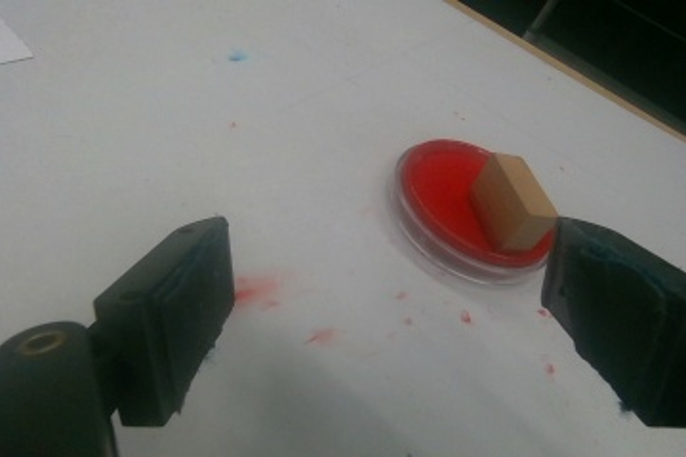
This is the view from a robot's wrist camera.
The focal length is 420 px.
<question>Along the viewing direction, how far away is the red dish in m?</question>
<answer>About 0.185 metres</answer>
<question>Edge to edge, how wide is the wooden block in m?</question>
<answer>About 0.024 metres</answer>
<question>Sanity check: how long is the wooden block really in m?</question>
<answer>About 0.039 metres</answer>
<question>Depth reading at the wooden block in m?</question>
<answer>About 0.158 metres</answer>
